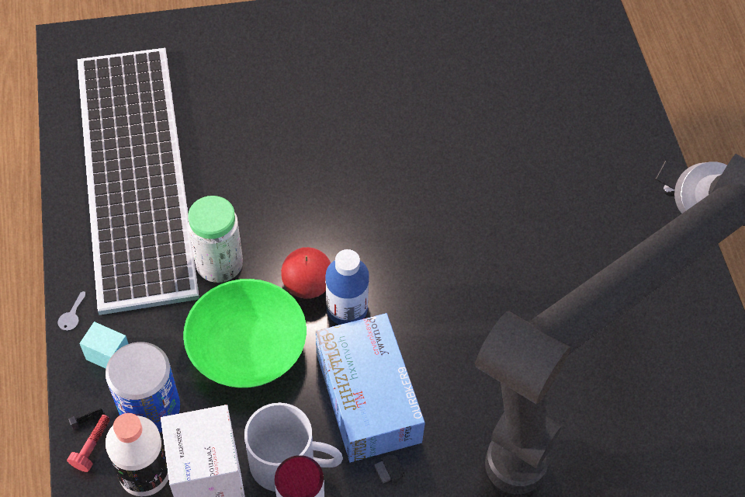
(1) Which of these two is further from the camera: the point at (504, 457), the keyboard at (135, 183)?
Solution: keyboard at (135, 183)
(2) Taking 0.6 m as the threshold, is the jar at (215, 238) beyond it from the camera?
Solution: Yes.
(3) In this image, is the bowl at (244, 333) over 0.75 m away from the camera?
Solution: Yes.
(4) From the camera, how far is the box at (369, 387) in m? Just the number.
Solution: 1.39
